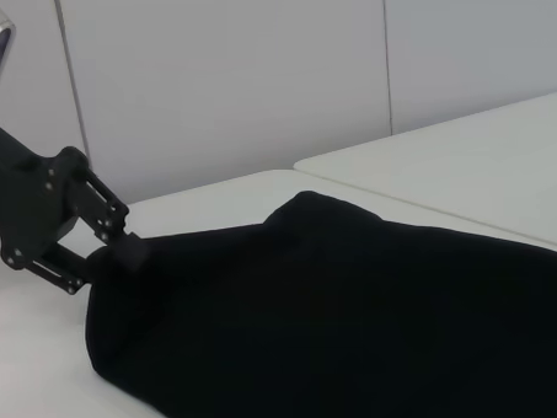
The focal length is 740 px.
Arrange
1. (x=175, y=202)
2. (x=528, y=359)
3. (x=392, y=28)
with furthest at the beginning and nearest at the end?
(x=392, y=28) → (x=175, y=202) → (x=528, y=359)

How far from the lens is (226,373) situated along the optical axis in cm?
40.9

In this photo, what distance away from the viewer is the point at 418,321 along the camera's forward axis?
445 mm

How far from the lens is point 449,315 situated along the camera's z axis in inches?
17.67

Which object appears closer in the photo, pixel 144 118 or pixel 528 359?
pixel 528 359

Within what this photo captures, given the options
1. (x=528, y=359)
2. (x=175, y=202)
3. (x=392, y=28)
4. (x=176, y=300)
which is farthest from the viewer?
(x=392, y=28)

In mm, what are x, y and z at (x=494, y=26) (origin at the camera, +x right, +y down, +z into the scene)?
(296, -250, 1014)

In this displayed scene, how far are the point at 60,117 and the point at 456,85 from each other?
1.728ft

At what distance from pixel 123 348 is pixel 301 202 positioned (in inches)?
9.28

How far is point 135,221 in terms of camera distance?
708 mm

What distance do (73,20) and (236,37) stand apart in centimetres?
18.2

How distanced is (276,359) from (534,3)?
804 mm

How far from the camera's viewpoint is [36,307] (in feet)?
1.758

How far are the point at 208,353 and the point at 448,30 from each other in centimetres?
69.2

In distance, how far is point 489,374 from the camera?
1.249 ft

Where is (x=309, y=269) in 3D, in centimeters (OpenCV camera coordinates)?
(2.2, 4.3, 52.8)

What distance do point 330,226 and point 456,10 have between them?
1.676 feet

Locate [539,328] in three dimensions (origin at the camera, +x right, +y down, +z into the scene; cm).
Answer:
(14.8, 6.8, 42.2)

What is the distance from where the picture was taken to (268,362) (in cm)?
41.4

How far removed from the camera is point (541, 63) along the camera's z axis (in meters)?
1.068

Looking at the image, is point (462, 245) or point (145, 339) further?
point (462, 245)

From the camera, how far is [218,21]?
2.750 ft
